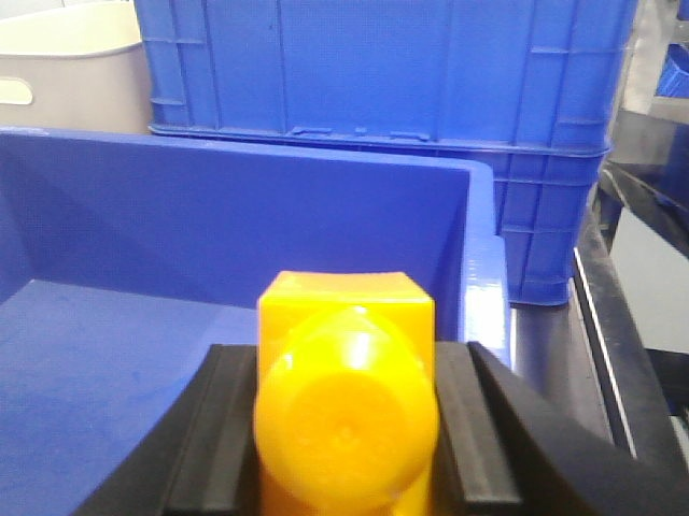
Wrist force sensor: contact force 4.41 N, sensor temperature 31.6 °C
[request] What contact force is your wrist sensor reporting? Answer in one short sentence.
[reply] The contact force is 4.41 N.
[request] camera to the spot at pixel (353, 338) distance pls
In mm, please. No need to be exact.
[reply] approx. 85 mm
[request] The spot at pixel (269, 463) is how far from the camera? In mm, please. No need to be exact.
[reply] approx. 81 mm
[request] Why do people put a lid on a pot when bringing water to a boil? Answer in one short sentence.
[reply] A lid traps heat so the water boils faster.
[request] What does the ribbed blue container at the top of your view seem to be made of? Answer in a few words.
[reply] Hard plastic
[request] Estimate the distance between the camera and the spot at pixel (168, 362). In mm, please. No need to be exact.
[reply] approx. 466 mm
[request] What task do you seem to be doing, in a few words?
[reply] Moving a yellow-orange object
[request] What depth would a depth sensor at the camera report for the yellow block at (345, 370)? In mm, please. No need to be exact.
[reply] approx. 78 mm
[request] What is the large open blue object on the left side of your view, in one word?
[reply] Bin
